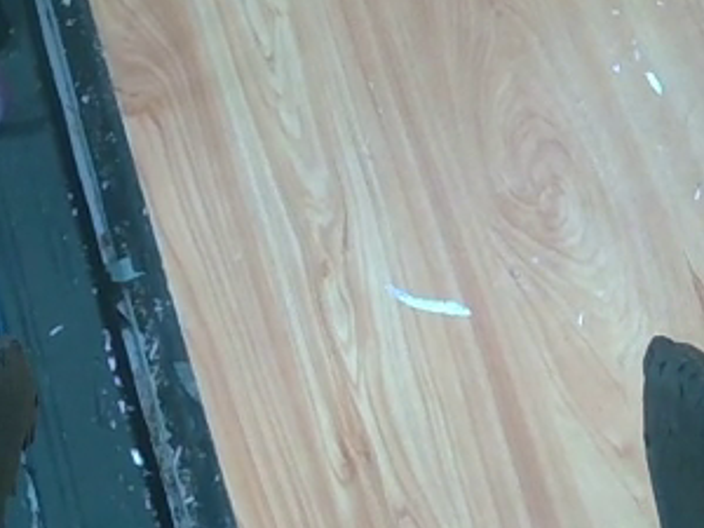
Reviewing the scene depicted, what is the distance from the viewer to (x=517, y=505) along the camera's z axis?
0.34m

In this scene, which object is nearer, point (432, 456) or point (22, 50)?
point (432, 456)

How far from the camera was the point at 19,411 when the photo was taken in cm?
14.7

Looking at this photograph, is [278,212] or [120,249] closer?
[278,212]

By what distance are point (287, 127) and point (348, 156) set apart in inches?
1.22

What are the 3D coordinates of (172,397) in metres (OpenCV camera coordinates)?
(-0.074, 0.056, 0.422)

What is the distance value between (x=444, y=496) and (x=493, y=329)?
0.06m

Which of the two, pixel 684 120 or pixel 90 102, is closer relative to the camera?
pixel 684 120

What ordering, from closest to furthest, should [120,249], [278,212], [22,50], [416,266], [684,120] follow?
[684,120], [416,266], [278,212], [120,249], [22,50]

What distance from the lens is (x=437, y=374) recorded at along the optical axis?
0.35 m

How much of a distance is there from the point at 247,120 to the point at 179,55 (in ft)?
0.16

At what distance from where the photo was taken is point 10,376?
14.2 centimetres

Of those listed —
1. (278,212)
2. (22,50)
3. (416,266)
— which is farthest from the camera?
(22,50)

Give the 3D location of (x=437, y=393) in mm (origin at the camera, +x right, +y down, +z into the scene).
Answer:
(30, 45, 354)

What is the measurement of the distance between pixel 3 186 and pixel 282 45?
165mm

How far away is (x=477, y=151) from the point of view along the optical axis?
34.8cm

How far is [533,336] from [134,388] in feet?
0.61

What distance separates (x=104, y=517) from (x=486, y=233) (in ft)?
0.69

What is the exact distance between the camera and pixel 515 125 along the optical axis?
0.34 metres

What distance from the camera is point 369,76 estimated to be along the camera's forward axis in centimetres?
37.2

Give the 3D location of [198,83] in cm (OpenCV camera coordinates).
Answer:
(-6.3, -7.5, 41.7)

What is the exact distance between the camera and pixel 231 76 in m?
0.41

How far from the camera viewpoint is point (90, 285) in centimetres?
44.3
